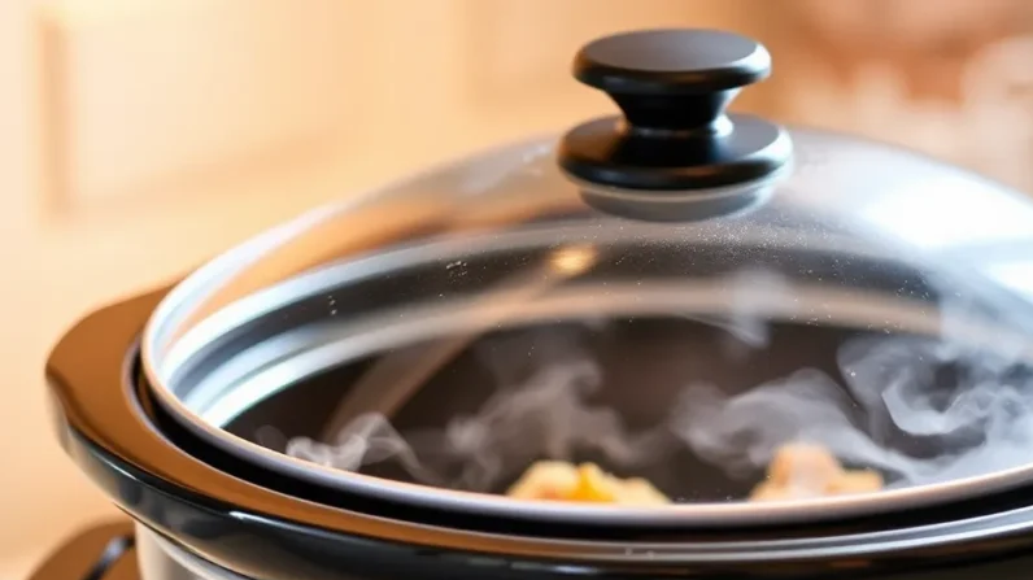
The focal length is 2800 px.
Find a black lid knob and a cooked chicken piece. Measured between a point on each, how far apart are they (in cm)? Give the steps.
Black lid knob: at (674, 112), depth ≈ 63.5 cm
Cooked chicken piece: at (583, 485), depth ≈ 67.5 cm
Offset in the image plane ≈ 8.8 cm
Depth offset = 67.5 - 63.5 = 4.0 cm
Total distance = √(offset in the image plane² + depth offset²) = √(8.8² + 4.0²) = 9.7 cm
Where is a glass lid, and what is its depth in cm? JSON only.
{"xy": [684, 326], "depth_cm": 63.5}
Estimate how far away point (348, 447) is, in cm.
62.5
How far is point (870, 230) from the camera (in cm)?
65.0
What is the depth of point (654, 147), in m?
0.640
